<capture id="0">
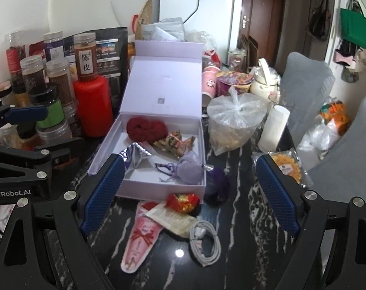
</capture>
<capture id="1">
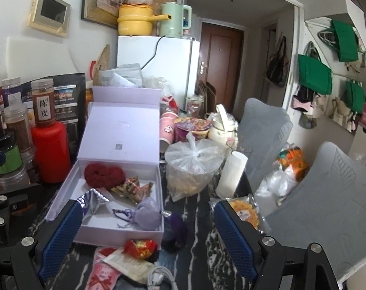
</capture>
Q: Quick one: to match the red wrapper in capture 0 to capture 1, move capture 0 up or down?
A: down
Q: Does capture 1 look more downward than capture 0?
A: no
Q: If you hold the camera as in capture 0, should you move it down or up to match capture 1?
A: up
